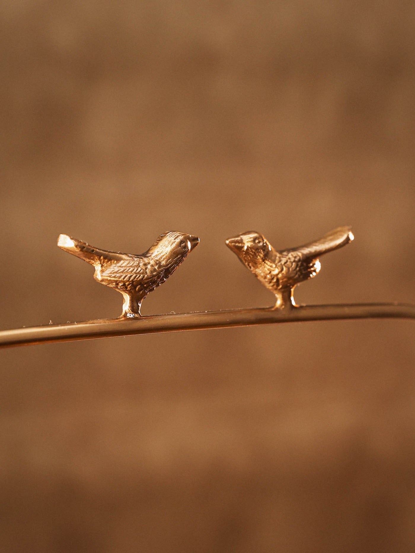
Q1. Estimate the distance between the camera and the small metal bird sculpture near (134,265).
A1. 11.8 centimetres

